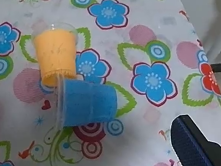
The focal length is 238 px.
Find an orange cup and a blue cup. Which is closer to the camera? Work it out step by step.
Orange cup: at (55, 55), depth ≈ 34.8 cm
Blue cup: at (88, 102), depth ≈ 30.0 cm
Compare the depths: 30.0 < 34.8
Answer: blue cup
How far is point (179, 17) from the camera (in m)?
0.486
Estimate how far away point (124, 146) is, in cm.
32.1
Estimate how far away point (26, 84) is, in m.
0.379
